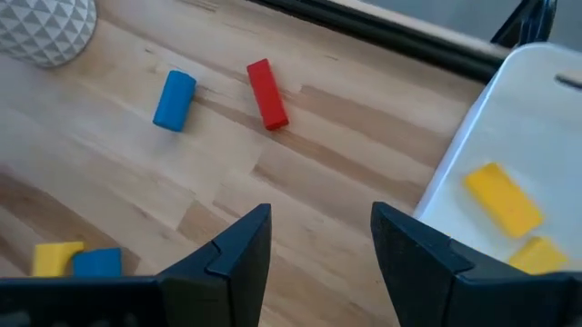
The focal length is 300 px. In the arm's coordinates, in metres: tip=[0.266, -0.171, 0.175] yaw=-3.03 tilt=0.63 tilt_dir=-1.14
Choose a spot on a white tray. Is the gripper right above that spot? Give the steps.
White tray: pixel (509, 136)
Going straight down, the gripper lands at: (348, 226)
Gap right in the image ≈ 0.154 m
Gap up in the image ≈ 0.083 m
Image right, in the arm's axes = (cos(yaw), sin(yaw)) = (cos(-3.03), sin(-3.03)) = (-0.994, -0.111)
Image up, in the arm's axes = (-sin(yaw), cos(yaw)) = (0.111, -0.994)
Move = gap right × image right + gap up × image up = 0.154 × (-0.994, -0.111) + 0.083 × (0.111, -0.994) = (-0.144, -0.100) m
Target = tip + move = (0.266, -0.171) + (-0.144, -0.100) = (0.122, -0.271) m
Distance to move = √((-0.144)² + (-0.100)²) = 0.175 m
Lined up (within 0.02 m)? 0.175 ≥ 0.02, so no
